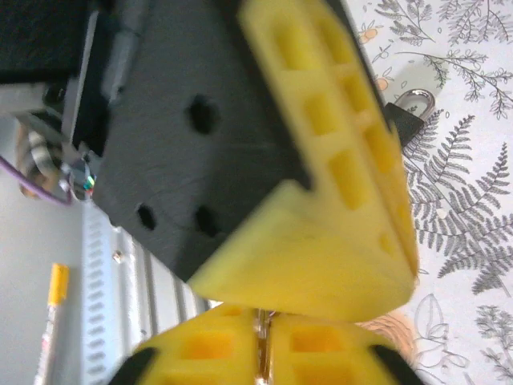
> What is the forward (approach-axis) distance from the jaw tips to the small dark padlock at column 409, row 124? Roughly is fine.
15 cm
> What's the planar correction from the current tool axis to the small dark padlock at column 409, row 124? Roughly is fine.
right: 11 cm / up: 2 cm
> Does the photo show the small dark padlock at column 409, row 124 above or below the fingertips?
above
